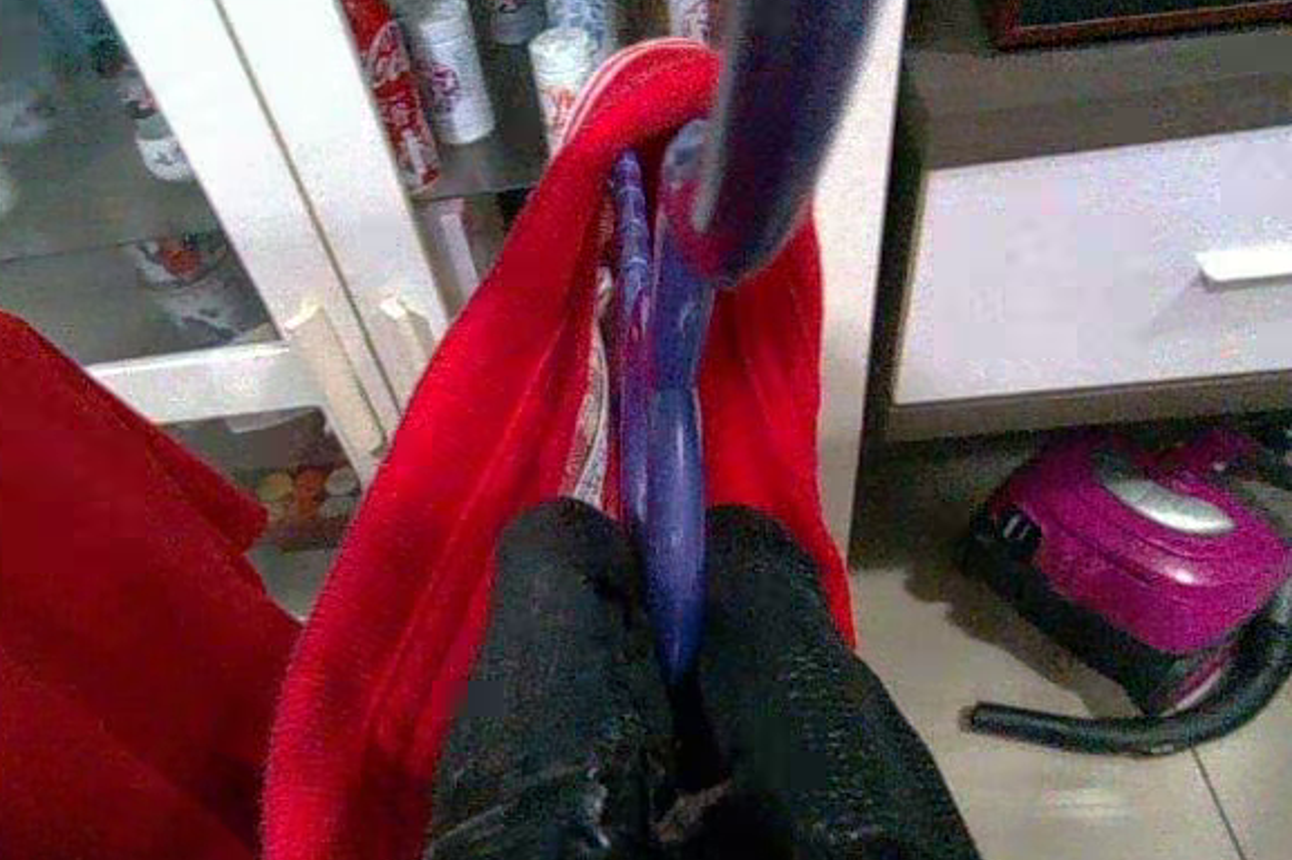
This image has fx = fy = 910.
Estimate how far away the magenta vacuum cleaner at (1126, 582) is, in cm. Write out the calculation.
Actual size: about 29.3 cm
Edges: (1126, 440), (1126, 753)
Size in the image = 753 - 440 = 313 px
Distance = focal length * actual size / size in the image = 910 * 29.3 / 313 = 85.2 cm
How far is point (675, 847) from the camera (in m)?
0.060
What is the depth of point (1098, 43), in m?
0.560
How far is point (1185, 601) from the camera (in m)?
0.776
